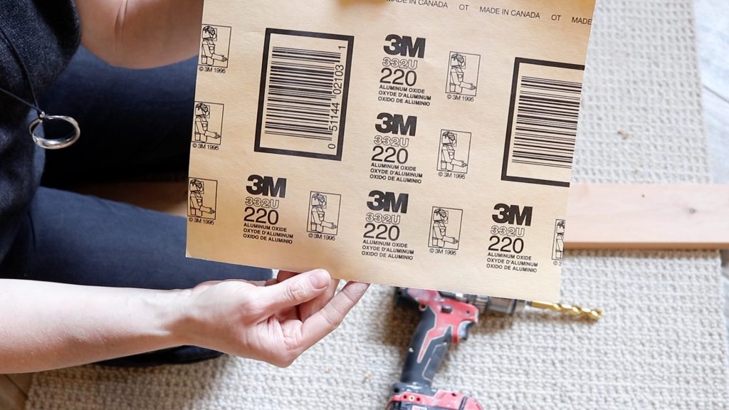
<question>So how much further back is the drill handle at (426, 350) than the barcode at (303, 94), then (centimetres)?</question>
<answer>21.1 cm.</answer>
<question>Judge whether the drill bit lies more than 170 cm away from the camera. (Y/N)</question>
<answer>N.</answer>
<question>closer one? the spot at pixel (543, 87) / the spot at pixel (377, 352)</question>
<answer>The spot at pixel (543, 87).</answer>
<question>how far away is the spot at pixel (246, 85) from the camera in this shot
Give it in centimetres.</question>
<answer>62.9 cm.</answer>
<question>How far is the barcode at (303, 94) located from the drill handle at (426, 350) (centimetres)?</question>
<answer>31.5 cm.</answer>
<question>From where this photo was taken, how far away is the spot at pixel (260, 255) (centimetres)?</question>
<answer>64.6 cm.</answer>
